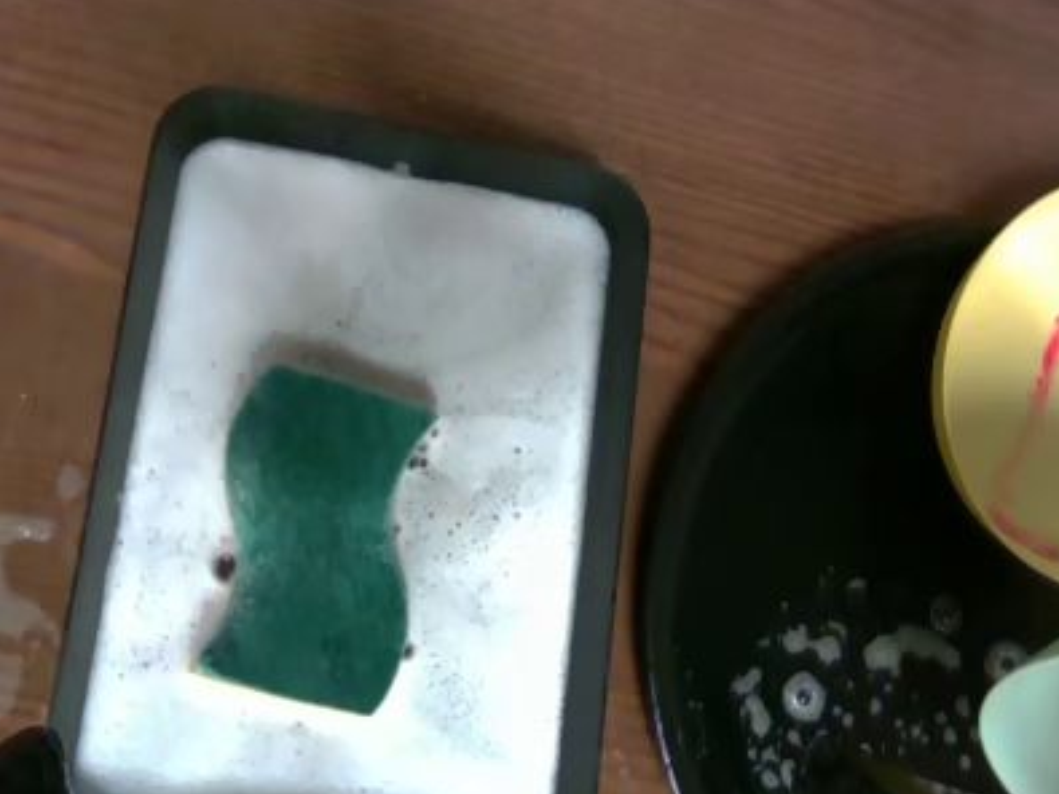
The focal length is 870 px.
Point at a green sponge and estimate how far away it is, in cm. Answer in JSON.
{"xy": [323, 535], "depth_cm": 31.2}
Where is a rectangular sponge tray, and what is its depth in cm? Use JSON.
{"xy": [620, 390], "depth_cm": 35.4}
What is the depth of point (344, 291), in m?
0.342
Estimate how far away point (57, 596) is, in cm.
32.1
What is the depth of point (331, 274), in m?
0.342
